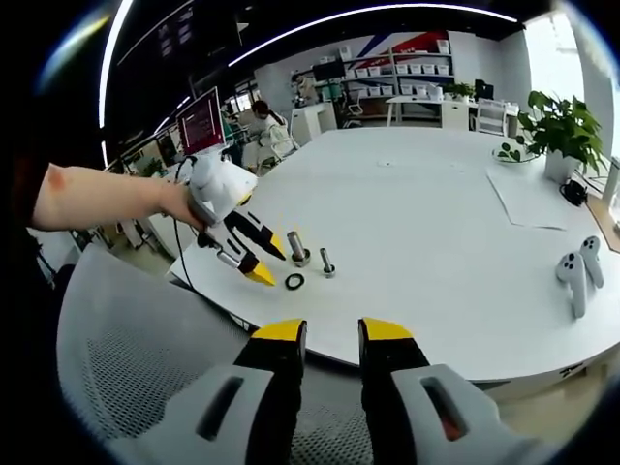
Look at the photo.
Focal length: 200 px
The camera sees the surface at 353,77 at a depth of 177.6 in.
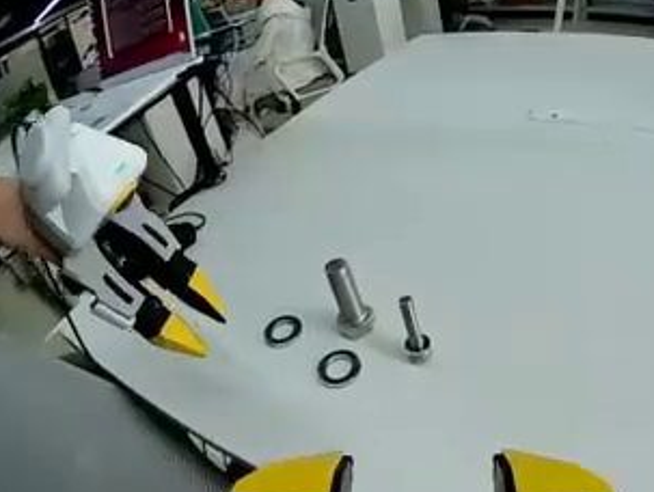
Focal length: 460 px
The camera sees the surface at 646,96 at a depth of 23.1 in.
